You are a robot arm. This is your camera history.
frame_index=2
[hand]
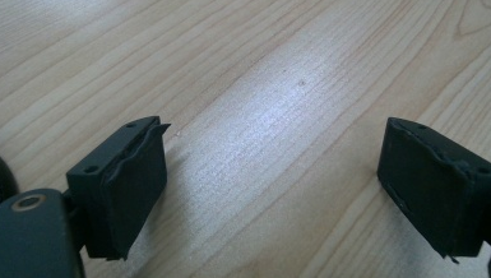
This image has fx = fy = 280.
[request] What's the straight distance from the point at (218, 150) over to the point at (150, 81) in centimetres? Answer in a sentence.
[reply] They're about 4.5 centimetres apart.
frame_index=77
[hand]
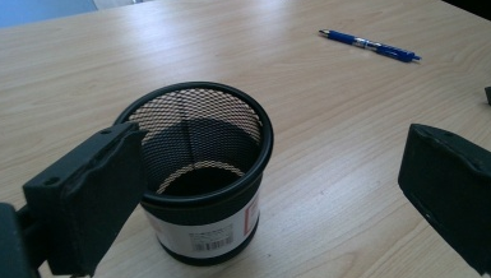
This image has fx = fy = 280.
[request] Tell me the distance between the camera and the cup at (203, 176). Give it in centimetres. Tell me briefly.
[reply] About 23.4 centimetres from the camera.
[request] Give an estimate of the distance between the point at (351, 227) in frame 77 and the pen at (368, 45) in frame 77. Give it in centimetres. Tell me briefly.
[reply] 28.7 centimetres or so.
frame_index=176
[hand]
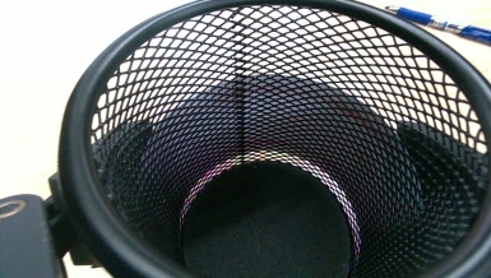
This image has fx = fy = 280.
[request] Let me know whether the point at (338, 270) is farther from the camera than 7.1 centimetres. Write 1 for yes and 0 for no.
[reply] 1
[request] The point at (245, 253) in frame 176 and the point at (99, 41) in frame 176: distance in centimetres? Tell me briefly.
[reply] About 26.0 centimetres apart.
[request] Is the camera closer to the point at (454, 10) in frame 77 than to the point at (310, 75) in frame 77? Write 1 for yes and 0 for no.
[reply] 0
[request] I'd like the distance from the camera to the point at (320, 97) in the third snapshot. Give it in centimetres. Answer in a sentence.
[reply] It's roughly 14.6 centimetres from the lens.
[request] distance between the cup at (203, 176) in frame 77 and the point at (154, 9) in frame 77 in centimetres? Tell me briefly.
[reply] ~36.5 centimetres
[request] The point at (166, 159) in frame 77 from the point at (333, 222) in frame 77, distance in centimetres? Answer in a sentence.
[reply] The distance is about 14.2 centimetres.
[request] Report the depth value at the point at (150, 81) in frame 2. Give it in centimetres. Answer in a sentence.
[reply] I'd estimate 12.2 centimetres.
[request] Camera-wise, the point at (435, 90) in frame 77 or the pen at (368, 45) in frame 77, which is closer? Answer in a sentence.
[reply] The point at (435, 90) in frame 77 sits closer.
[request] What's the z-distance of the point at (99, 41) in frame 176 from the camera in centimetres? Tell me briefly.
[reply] 28.6 centimetres or so.
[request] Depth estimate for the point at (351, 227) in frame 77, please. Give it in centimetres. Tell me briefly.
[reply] Depth: 22.2 centimetres.
